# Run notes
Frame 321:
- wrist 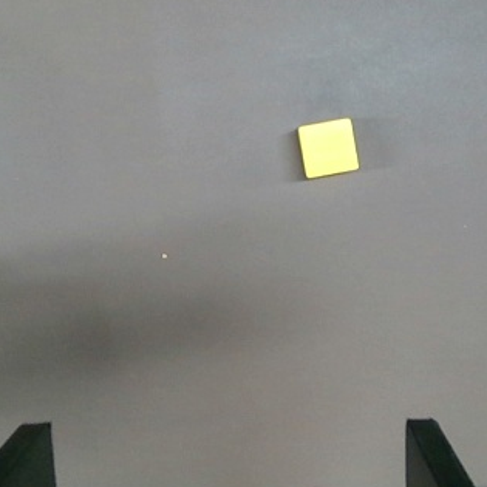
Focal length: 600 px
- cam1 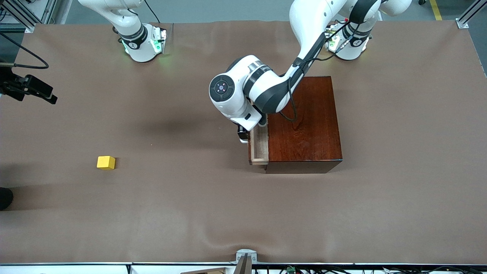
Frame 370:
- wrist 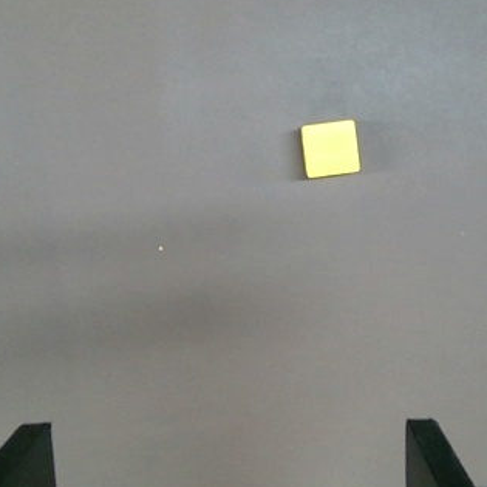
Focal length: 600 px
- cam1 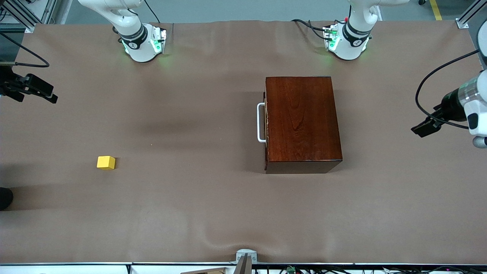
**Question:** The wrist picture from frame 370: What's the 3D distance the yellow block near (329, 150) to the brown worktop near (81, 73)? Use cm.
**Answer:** Looks like 26.1 cm.

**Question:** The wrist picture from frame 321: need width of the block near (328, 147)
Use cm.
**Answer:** I'd put it at 5.1 cm.

